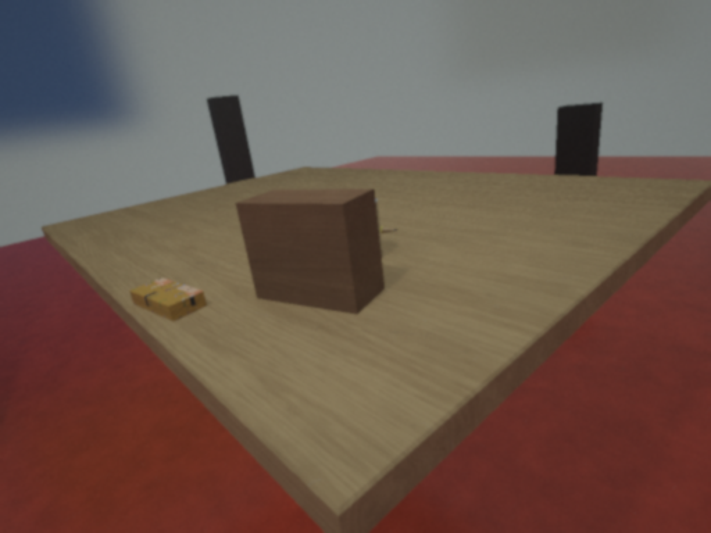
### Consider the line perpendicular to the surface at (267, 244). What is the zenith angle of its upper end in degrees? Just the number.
90

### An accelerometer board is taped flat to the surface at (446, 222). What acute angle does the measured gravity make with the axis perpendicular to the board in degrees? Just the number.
0

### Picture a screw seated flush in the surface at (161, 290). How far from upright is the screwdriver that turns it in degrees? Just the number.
0

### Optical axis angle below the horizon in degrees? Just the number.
21

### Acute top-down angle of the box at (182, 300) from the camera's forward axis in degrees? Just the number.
48

